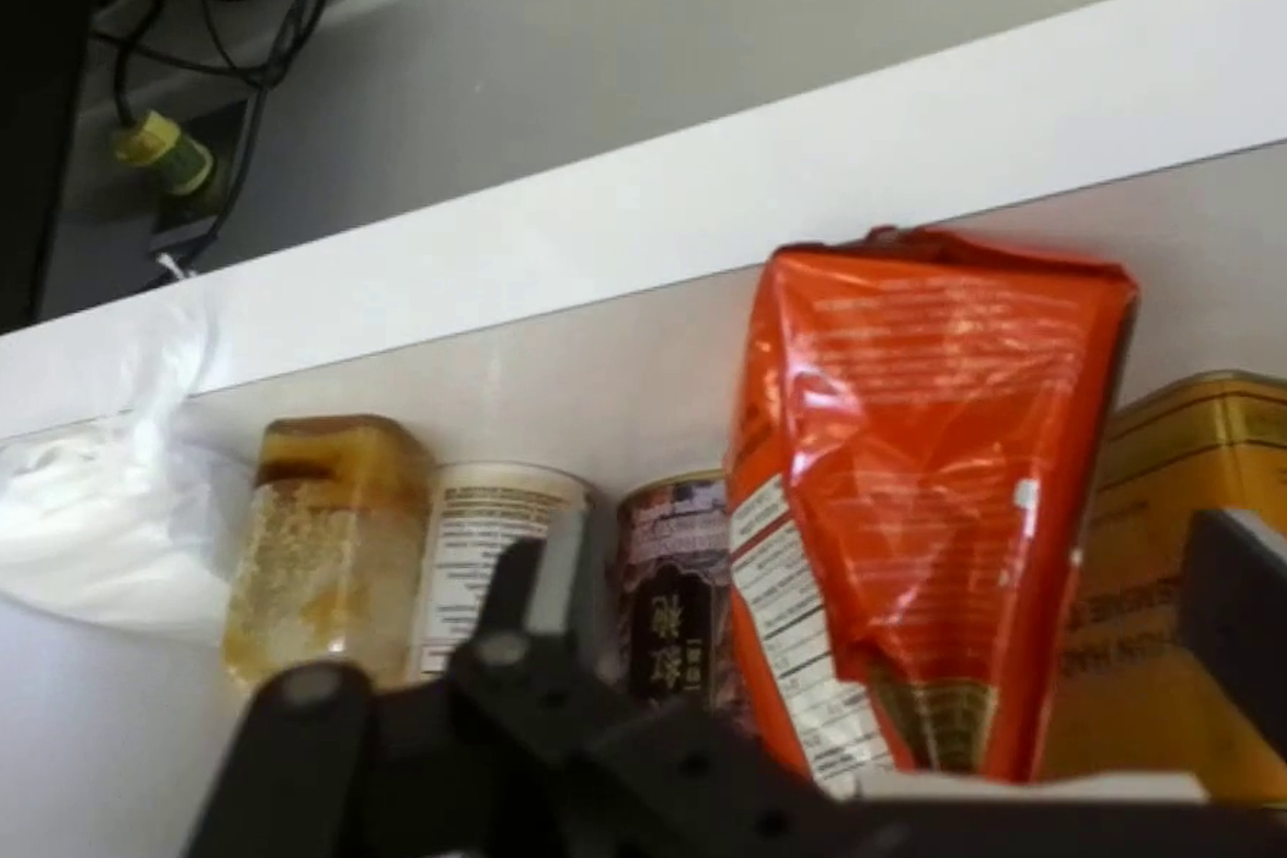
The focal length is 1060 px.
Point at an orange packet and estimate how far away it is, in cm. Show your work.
Position in the image: (933, 351)
Edges: (728, 479), (1073, 548)
Size in pixels = √((1073 − 728)² + (548 − 479)²) = 352 px
Actual size ≈ 6.6 cm
Depth = focal length × actual size ÷ size in pixels = 1060 × 6.6 ÷ 352 = 19.9 cm
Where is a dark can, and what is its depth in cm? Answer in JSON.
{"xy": [669, 516], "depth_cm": 32.2}
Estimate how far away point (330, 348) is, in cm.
26.4
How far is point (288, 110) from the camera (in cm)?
69.0
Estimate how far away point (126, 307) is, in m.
0.310
